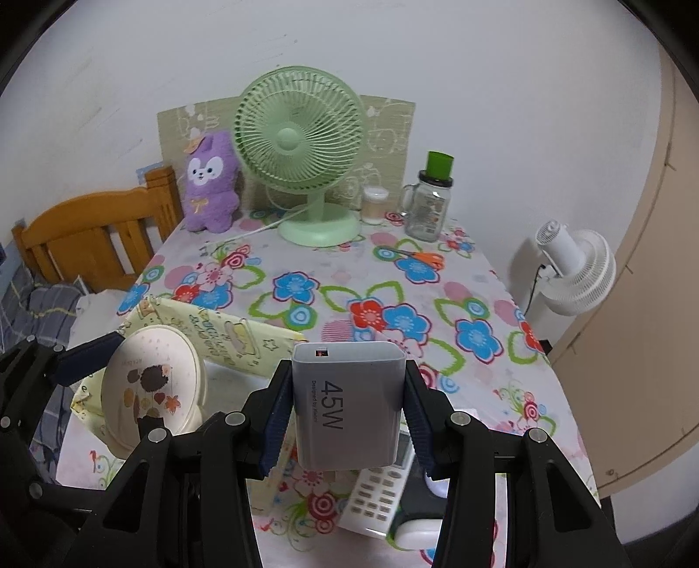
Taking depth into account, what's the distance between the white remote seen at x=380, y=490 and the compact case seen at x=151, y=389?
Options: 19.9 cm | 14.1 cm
19.9 cm
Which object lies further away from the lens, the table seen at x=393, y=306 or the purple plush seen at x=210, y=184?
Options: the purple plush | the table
the purple plush
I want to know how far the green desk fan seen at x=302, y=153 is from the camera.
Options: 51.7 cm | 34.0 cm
34.0 cm
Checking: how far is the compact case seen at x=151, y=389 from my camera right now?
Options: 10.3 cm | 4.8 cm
10.3 cm
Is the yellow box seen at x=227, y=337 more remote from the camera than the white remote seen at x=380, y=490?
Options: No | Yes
Yes
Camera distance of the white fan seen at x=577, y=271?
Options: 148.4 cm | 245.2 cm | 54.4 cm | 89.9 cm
54.4 cm
